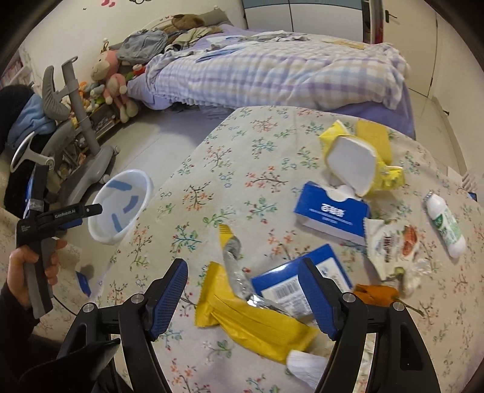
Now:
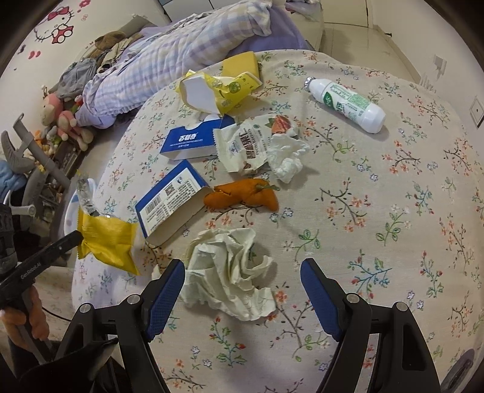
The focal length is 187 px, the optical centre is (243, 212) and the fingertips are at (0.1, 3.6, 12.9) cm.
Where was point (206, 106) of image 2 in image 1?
[349, 178]
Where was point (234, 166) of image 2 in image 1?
[382, 272]
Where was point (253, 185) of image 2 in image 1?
[392, 294]
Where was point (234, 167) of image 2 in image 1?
[382, 273]
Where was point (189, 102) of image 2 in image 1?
[329, 161]
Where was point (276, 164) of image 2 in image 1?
[410, 280]
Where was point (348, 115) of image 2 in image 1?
[446, 239]
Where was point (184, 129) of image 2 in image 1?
[327, 196]
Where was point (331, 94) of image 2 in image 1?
[443, 217]
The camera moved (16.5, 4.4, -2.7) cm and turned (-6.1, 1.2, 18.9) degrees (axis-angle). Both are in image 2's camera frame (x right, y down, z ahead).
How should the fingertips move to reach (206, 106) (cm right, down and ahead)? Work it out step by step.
Match in image 1: (349, 178)
Lens distortion: too large to triangulate
Depth by eye ≈ 24.2 cm
Right of the camera ≈ -5.5 cm
Down from the camera ≈ -15.9 cm
Offset = (right, down, depth) - fingertips = (-5.5, -15.9, 24.2) - (0.1, 3.6, 12.9) = (-5.6, -19.5, 11.3) cm
Would the fingertips close on that exact spot? no
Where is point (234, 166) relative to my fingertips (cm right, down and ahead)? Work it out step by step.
Match in image 1: (382, 272)
Lens distortion: too large to triangulate
Depth by eye ≈ 18.6 cm
Right of the camera = (x - centre x) × depth / focal length = (234 - 243) × 18.6 / 187 = -0.9 cm
Down from the camera = (y - centre y) × depth / focal length = (166 - 212) × 18.6 / 187 = -4.6 cm
Offset = (right, down, depth) - fingertips = (-0.9, -4.6, 18.6) - (0.1, 3.6, 12.9) = (-1.0, -8.2, 5.7) cm
Would the fingertips close on that exact spot? no
